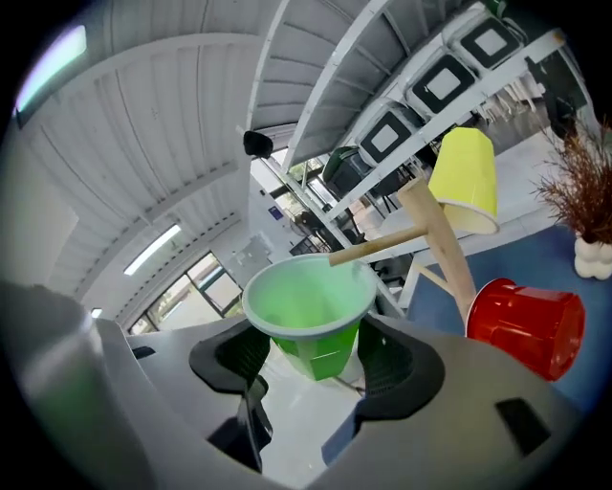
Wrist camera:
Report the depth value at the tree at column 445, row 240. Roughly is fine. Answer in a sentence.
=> From where the picture was taken, the tree at column 445, row 240 is about 8 cm away.
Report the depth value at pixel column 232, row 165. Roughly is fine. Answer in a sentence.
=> From where the picture was taken, pixel column 232, row 165 is about 214 cm away.
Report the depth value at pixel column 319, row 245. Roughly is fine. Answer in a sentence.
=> From where the picture was taken, pixel column 319, row 245 is about 446 cm away.
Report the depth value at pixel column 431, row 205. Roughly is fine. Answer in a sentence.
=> From where the picture was taken, pixel column 431, row 205 is about 7 cm away.
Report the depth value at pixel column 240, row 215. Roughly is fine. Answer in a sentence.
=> From where the picture was taken, pixel column 240, row 215 is about 381 cm away.
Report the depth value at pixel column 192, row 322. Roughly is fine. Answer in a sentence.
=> From where the picture was taken, pixel column 192, row 322 is about 279 cm away.
